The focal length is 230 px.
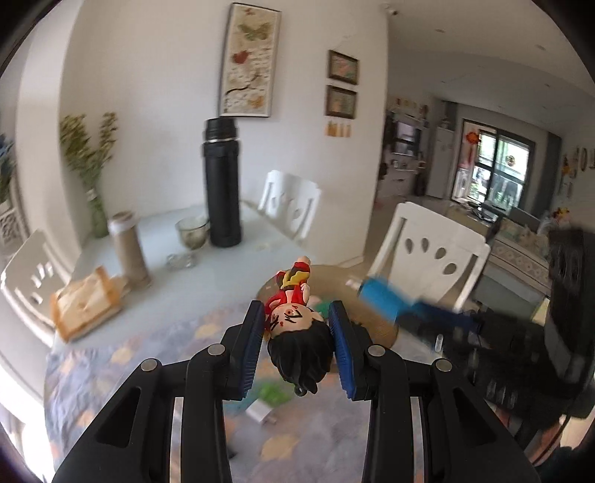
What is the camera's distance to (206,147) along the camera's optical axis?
552 mm

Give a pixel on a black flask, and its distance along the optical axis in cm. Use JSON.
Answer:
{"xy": [222, 182], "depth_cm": 58.9}

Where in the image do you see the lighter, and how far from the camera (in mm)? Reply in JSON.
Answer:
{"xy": [386, 297], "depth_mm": 159}

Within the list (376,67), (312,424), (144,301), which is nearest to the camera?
(312,424)

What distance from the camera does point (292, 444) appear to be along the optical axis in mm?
233

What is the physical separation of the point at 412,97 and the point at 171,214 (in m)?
4.621

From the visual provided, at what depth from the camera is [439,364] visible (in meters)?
0.065

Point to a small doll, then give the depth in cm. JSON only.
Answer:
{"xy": [295, 323], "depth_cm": 10.5}

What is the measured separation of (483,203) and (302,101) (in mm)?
4807

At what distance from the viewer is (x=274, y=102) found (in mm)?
988

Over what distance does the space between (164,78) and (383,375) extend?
111.0cm

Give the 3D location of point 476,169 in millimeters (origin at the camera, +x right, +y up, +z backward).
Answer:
(4266, 1847, -3849)

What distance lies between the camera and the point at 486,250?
0.500 m

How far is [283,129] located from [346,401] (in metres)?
1.190

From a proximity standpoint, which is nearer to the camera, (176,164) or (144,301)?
(144,301)

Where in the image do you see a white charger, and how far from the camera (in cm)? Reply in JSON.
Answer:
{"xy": [260, 412], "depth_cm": 25.6}

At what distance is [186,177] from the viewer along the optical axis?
0.938m

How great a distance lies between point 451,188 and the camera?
4.372m

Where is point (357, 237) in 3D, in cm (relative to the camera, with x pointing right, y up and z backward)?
(52.8, 8.5, -188.6)

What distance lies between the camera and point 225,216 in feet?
2.100

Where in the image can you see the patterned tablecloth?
[111,364]

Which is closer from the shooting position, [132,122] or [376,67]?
[132,122]
